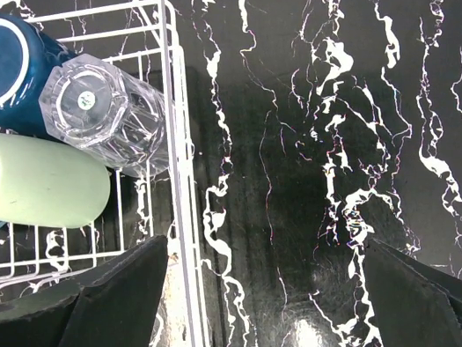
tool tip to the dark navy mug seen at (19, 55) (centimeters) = 24.4
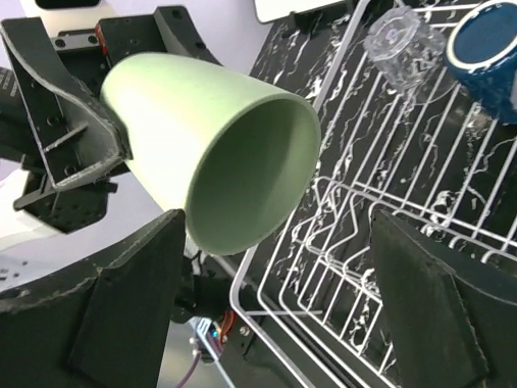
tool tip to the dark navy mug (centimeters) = 29.0
